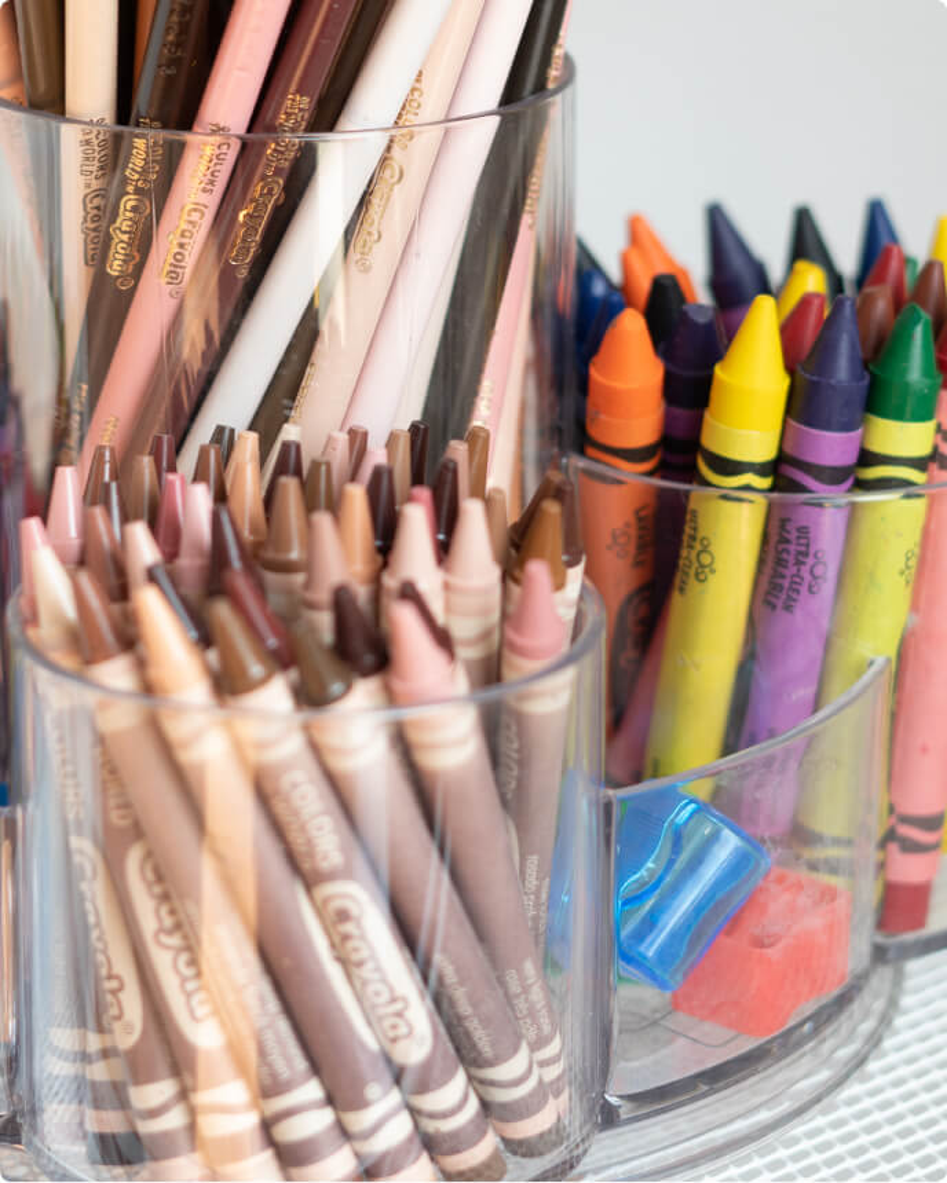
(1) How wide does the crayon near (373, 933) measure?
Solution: About 0.8 centimetres.
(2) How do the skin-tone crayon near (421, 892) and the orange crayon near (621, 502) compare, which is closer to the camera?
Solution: The skin-tone crayon.
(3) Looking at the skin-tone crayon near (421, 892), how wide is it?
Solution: 0.7 centimetres
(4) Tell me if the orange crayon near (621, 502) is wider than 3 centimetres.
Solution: No.
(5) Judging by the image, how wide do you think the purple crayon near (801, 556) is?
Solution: Best guess: 1.1 centimetres.
